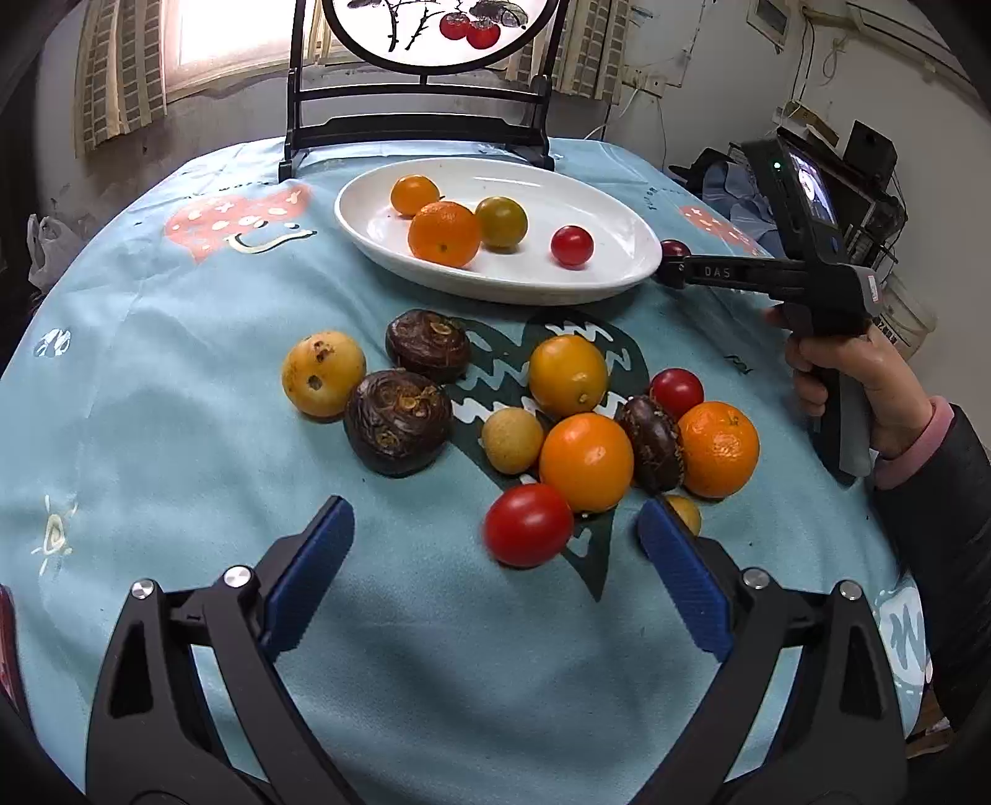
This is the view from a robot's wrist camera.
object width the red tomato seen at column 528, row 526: 3.1 centimeters
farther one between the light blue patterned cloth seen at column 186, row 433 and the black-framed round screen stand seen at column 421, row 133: the black-framed round screen stand
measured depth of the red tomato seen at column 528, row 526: 11.7 centimeters
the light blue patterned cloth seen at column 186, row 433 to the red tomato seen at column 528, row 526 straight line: 15.8 centimeters
